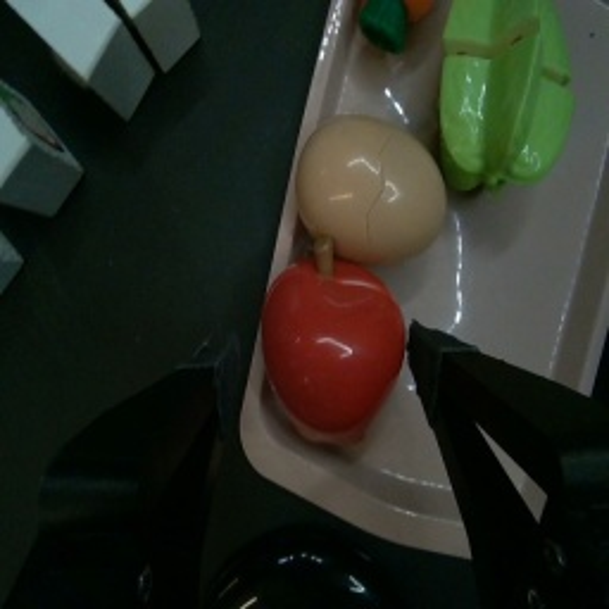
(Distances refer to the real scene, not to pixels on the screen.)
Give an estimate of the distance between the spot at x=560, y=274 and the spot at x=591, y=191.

Approximately 34 mm

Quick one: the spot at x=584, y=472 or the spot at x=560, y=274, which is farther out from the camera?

The spot at x=560, y=274

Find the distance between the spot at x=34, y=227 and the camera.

Approximately 180 mm

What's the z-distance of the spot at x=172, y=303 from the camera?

Approximately 181 mm

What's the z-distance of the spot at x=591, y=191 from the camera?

Approximately 181 mm

